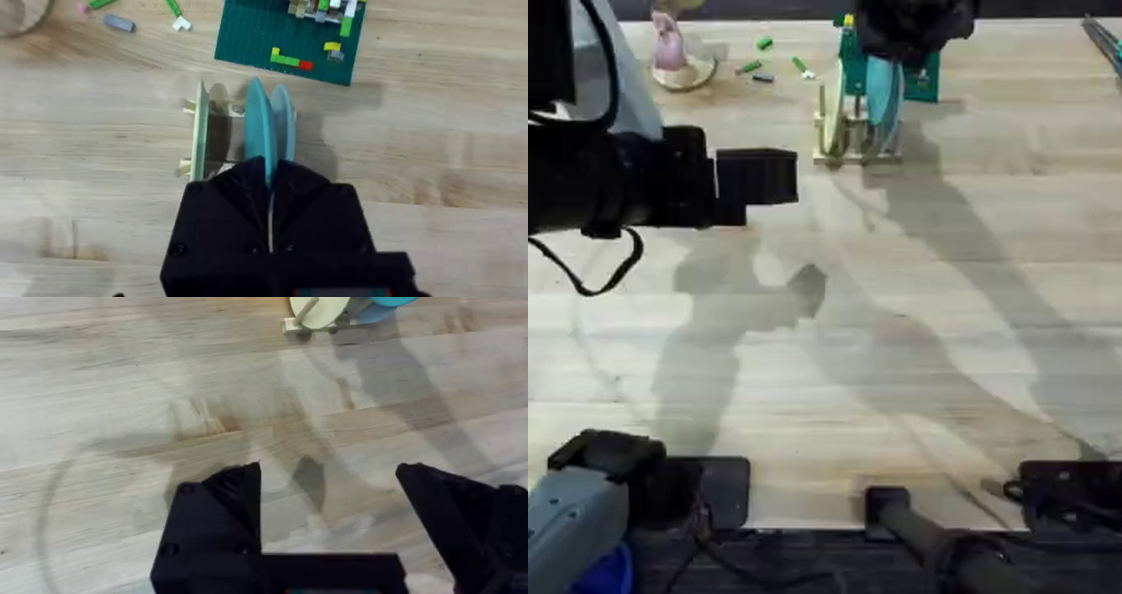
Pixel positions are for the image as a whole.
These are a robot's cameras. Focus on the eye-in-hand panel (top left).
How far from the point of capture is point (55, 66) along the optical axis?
34.4 cm

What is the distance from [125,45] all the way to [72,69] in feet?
0.218

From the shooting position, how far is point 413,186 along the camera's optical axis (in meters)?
0.358

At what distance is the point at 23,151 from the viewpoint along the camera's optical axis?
0.344 metres

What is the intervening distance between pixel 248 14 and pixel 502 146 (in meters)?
0.338

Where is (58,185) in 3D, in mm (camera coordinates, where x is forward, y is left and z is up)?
(346, 241, -48)

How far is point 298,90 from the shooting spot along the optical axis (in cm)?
35.2

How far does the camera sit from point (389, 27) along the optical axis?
1.159ft

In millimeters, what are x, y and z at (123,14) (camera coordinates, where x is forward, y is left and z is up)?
(345, 165, 149)

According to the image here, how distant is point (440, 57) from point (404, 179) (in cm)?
15.0

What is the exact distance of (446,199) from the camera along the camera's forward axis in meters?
0.359

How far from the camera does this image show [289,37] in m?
0.345

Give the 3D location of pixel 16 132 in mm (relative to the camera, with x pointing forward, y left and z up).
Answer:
(344, 287, 13)

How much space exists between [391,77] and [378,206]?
153 millimetres

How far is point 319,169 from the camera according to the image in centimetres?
35.4

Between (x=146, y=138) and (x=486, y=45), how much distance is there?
1.359 ft

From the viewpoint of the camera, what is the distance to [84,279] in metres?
0.349

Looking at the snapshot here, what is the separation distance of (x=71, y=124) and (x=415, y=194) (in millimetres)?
409
